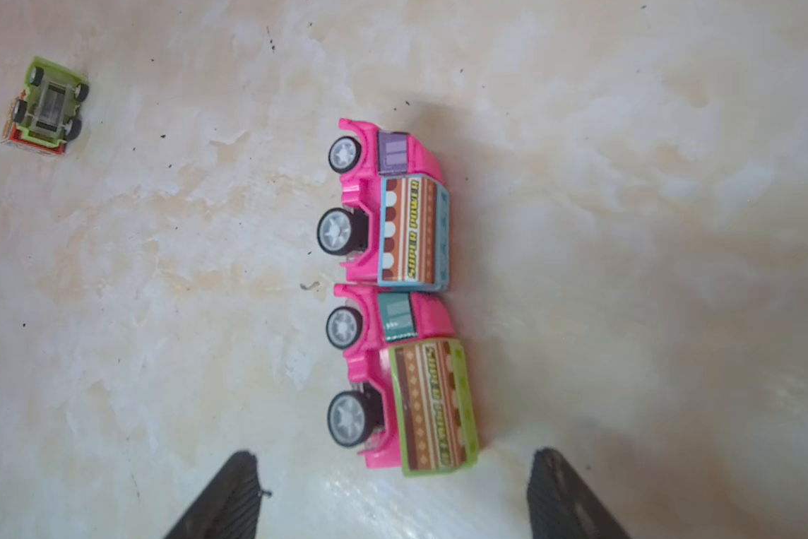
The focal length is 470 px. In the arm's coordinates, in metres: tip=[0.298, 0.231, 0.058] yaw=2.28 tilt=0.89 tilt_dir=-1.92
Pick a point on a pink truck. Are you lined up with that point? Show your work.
Pink truck: at (407, 411)
Going straight down, the gripper lands at: (441, 459)
Offset right in the image ≈ -0.008 m
Offset up in the image ≈ 0.009 m
Image right, in the arm's axes = (cos(yaw), sin(yaw)) = (cos(2.28), sin(2.28)) = (-0.651, 0.759)
Image up, in the arm's axes = (-sin(yaw), cos(yaw)) = (-0.759, -0.651)
Move = offset right × image right + offset up × image up = -0.008 × (-0.651, 0.759) + 0.009 × (-0.759, -0.651) = (-0.002, -0.012) m
Target = tip + move = (0.298, 0.231) + (-0.002, -0.012) = (0.296, 0.219) m
Length of the move = √((-0.002)² + (-0.012)²) = 0.012 m
Lined up (within 0.02 m)? 0.012 < 0.02, so yes
